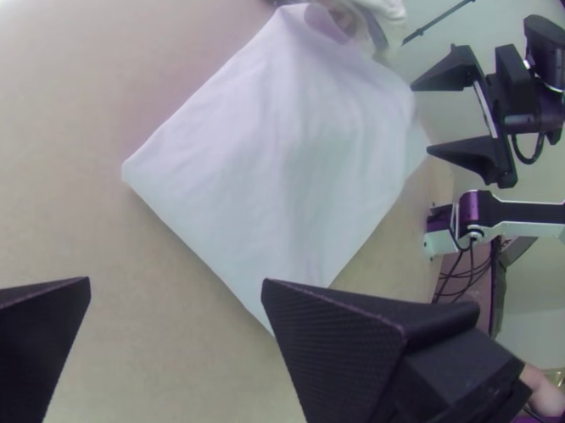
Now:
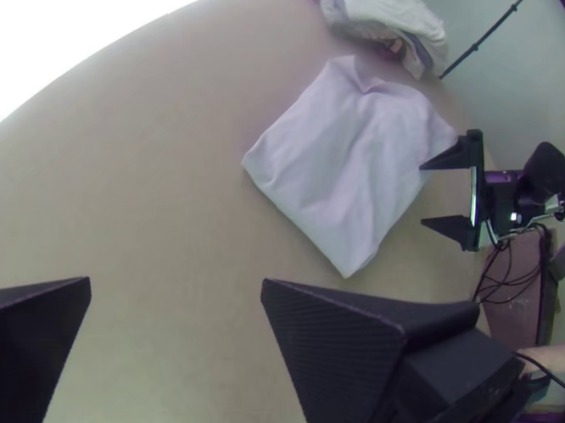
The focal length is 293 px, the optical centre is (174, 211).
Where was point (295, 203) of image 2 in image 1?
[205, 238]
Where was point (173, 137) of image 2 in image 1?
[23, 142]
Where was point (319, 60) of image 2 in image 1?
[245, 28]
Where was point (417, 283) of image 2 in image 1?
hidden
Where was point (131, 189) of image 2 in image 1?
out of view
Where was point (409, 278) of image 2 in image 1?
hidden
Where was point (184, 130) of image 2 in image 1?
[40, 130]
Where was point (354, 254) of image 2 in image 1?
hidden
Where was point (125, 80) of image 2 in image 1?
out of view
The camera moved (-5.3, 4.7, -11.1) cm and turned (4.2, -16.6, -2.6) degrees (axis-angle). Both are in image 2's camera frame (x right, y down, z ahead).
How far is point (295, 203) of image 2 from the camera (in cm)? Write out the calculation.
In image 1: (205, 238)
Lens distortion: too large to triangulate
Depth ≈ 31.1 cm
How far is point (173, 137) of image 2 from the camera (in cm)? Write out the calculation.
In image 1: (23, 142)
Lens distortion: too large to triangulate
Depth ≈ 35.3 cm
